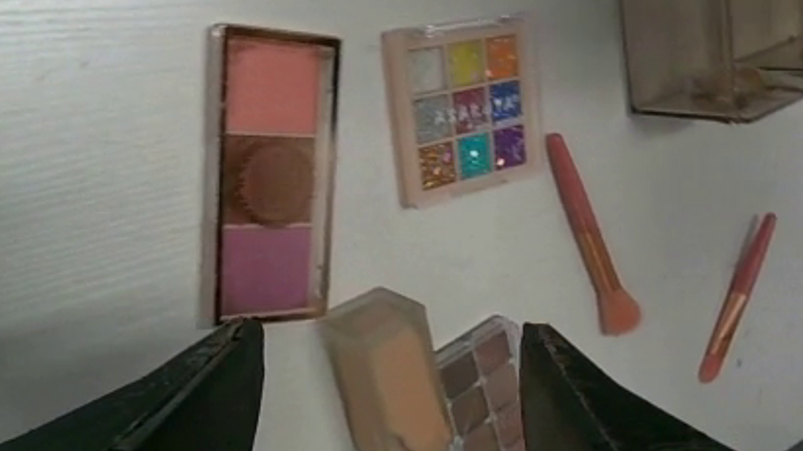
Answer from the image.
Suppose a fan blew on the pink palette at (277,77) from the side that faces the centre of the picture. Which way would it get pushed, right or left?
left
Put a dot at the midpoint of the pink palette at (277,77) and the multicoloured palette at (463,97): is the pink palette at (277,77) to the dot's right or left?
left
